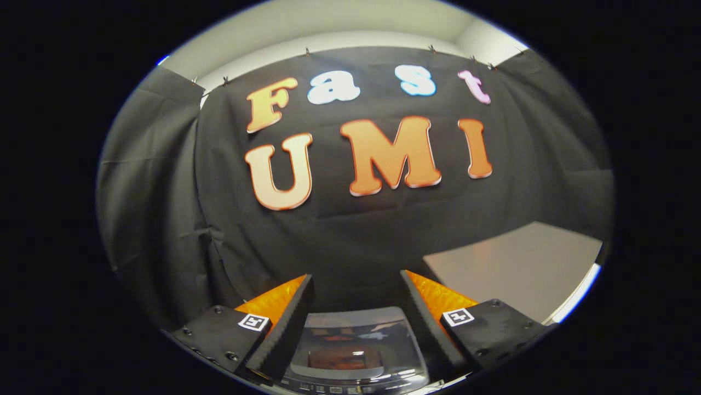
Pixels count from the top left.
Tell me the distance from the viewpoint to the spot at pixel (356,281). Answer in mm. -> About 682 mm
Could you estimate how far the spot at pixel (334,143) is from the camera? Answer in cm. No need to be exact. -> About 61 cm
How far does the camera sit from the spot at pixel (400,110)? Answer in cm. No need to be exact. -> About 59 cm
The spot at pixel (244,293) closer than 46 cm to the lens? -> No
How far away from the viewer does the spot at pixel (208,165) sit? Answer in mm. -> About 617 mm
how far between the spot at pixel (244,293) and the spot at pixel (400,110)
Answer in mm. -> About 1173 mm
